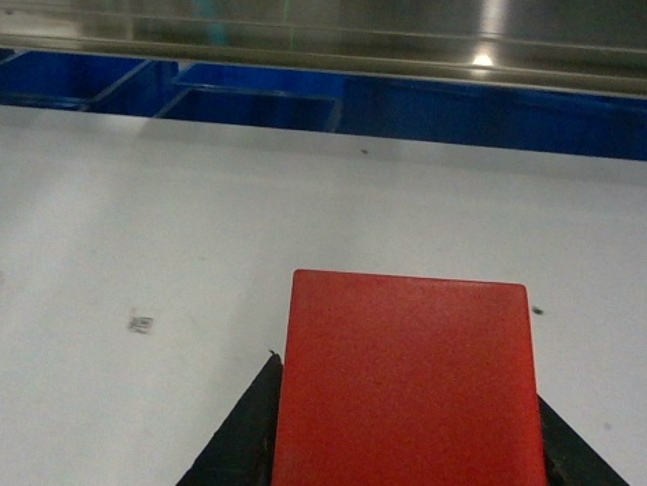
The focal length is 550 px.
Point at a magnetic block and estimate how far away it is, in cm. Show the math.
Pixel: (409, 430)
Edges: (280, 397), (538, 415)
Apparent size = sqrt((538 - 280)**2 + (415 - 397)**2) = 259 px
Real size ~ 3.5 cm
Distance from the camera = focal length * real size / apparent size = 550 * 3.5 / 259 = 7.4 cm
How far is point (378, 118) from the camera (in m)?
0.75
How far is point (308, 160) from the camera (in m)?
0.48
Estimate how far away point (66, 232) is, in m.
0.41
